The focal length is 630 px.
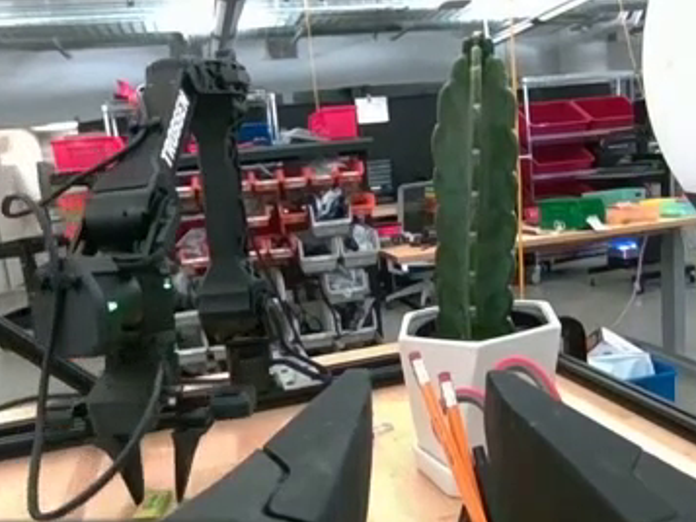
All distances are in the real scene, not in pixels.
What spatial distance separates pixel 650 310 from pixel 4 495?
12.526 feet

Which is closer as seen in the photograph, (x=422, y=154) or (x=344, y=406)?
(x=344, y=406)

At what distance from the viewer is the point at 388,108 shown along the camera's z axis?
15.012 feet

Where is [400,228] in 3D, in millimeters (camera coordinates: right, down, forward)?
(256, -152, 3042)

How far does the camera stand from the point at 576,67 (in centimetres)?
573.5

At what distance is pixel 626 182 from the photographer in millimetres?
4602

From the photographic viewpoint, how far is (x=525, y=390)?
3.72 inches

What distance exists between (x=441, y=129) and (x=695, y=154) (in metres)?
0.295

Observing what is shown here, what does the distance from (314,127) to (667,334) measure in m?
1.996

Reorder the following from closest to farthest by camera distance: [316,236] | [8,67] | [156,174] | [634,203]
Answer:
[156,174] → [316,236] → [634,203] → [8,67]

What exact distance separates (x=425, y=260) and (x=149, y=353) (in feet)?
6.871

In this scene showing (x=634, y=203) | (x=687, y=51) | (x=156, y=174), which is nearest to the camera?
(x=687, y=51)

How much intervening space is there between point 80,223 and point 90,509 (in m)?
0.260

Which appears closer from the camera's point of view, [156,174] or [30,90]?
[156,174]

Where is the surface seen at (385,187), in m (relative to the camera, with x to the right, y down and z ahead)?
(0.257, -0.494, 4.319)

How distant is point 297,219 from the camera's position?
2.393 m

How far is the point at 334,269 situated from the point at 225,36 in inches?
140.93

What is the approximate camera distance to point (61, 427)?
725 mm

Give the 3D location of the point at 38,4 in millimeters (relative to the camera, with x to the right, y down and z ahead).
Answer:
(-2463, -2037, 5143)

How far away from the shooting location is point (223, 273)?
2.404 ft

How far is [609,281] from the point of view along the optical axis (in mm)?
4600

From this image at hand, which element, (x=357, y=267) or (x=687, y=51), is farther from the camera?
(x=357, y=267)

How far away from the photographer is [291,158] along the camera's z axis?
2384 mm
